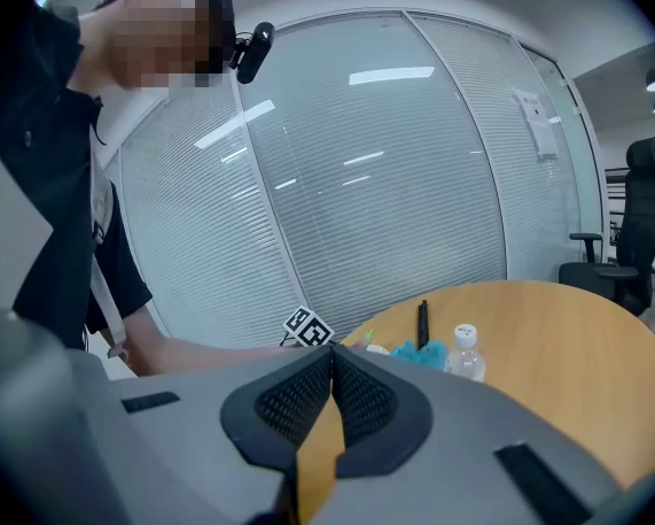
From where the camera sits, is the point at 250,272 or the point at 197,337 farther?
the point at 197,337

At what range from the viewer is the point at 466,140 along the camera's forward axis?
1.969ft

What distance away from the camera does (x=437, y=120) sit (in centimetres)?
59.9

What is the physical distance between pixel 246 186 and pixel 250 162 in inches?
4.62

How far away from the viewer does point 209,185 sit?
2.494ft

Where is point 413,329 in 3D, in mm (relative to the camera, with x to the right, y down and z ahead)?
(295, 231, 536)

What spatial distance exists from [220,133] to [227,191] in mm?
328

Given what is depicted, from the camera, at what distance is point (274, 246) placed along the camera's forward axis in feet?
2.583

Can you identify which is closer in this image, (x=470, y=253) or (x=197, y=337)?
(x=470, y=253)

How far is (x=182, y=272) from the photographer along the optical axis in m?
0.874

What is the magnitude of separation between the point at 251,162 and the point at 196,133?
45.2 cm

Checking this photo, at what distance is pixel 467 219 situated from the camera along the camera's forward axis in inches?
26.99

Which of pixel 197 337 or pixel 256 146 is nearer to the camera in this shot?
pixel 256 146

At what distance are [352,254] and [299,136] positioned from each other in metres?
0.597

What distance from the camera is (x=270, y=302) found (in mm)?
849

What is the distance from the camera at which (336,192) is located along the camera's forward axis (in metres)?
0.723

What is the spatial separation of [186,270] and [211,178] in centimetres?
54.1

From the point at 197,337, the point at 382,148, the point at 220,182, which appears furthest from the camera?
the point at 197,337

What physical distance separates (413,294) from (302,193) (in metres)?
0.711

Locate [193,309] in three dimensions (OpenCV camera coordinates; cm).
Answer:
(-83.8, 29.2, 91.8)

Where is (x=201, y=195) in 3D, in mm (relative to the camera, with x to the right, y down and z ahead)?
(-668, -348, 774)

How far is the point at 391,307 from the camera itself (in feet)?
2.416

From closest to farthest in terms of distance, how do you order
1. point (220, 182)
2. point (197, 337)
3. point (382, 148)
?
point (382, 148), point (220, 182), point (197, 337)
